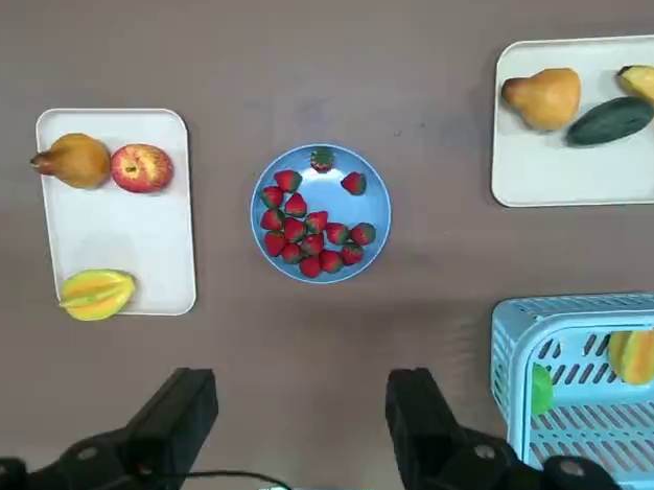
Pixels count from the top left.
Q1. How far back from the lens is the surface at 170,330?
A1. 64.1 centimetres

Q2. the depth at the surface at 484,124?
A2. 56.4 centimetres

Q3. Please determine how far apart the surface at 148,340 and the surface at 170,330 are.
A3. 4.1 centimetres

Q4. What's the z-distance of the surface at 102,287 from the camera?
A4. 58.1 centimetres

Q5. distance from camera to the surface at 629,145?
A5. 55.8 centimetres

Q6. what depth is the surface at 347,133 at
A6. 57.4 centimetres

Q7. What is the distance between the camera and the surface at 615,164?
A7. 56.3 centimetres

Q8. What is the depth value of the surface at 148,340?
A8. 64.6 centimetres

